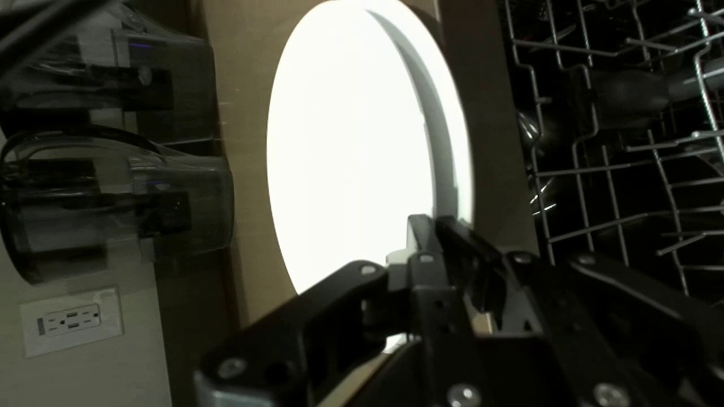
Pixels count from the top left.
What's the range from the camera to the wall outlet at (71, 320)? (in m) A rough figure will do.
0.63 metres
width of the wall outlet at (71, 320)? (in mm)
78 millimetres
